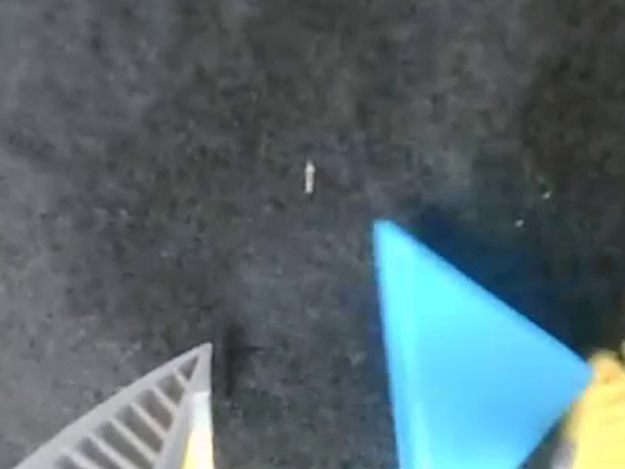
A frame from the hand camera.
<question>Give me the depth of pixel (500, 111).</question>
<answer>10.4 cm</answer>
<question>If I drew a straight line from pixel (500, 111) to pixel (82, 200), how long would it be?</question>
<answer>5.6 cm</answer>
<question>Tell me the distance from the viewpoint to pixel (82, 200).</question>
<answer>11.1 cm</answer>
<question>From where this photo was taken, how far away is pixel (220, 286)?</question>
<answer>11.5 cm</answer>
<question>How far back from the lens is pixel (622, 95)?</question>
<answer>10.3 cm</answer>
